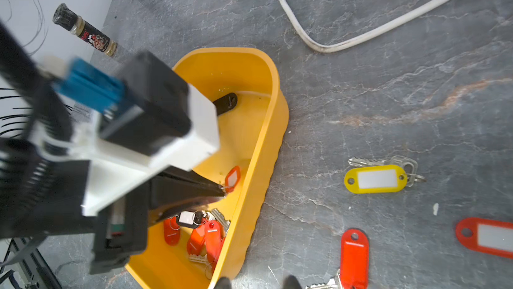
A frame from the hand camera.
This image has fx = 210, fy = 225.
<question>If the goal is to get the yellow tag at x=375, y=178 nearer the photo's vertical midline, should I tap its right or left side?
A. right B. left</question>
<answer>A</answer>
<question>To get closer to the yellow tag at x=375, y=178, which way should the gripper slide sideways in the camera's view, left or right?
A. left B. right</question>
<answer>B</answer>
